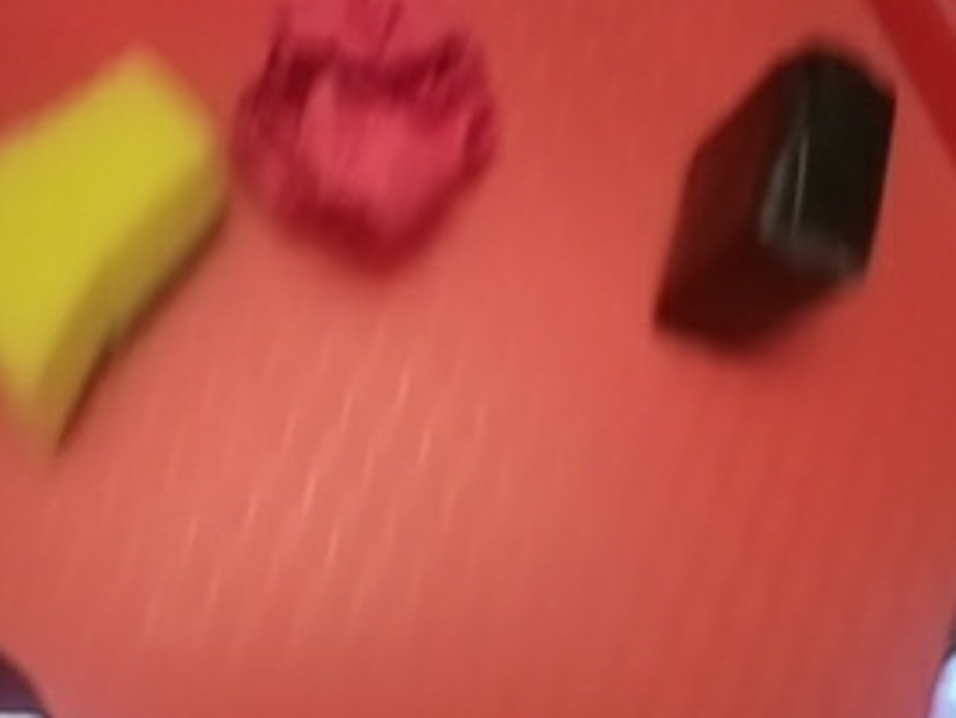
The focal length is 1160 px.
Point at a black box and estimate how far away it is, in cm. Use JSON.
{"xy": [782, 187], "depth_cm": 19.6}
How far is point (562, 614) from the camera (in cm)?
22.0
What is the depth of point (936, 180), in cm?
26.1
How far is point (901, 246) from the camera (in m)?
0.254
